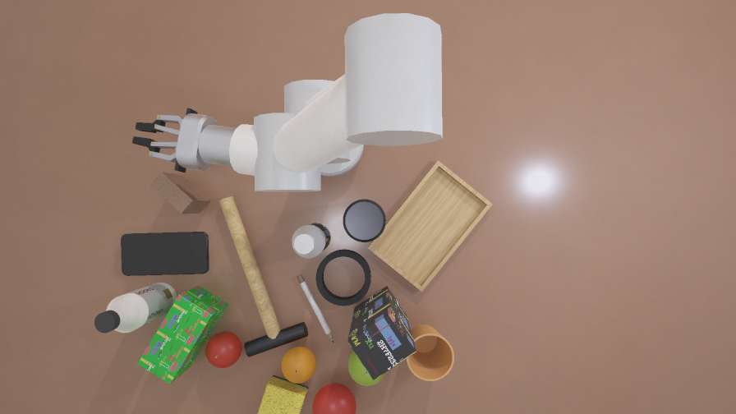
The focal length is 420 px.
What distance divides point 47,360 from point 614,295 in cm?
103.8

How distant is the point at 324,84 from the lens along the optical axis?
54.4cm

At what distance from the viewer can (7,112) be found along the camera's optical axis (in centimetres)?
77.3

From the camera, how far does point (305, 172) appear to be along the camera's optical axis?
55.5 centimetres

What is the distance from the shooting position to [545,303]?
0.757m

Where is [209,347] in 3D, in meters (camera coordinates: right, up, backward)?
(-0.269, -0.239, -0.716)

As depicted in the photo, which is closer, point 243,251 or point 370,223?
point 370,223

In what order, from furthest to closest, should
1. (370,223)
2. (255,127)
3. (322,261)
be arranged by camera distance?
(322,261) → (370,223) → (255,127)

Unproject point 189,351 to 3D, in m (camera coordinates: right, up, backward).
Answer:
(-0.292, -0.237, -0.688)

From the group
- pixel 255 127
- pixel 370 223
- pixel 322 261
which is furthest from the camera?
pixel 322 261

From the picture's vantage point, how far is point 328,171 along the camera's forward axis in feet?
2.388

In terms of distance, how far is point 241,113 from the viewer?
0.765 metres

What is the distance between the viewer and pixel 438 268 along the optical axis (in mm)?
743

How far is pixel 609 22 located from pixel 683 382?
0.657 meters

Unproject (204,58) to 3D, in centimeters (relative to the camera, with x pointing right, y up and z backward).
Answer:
(-29.6, 27.0, -76.6)

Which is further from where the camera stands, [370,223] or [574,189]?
[574,189]

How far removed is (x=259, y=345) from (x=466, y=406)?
0.386m

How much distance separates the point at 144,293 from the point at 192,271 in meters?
0.089

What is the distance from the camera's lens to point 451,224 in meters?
0.756

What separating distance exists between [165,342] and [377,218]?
0.404 m

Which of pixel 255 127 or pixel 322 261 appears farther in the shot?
pixel 322 261

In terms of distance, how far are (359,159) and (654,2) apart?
0.596m

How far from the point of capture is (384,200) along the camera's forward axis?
76.1 centimetres
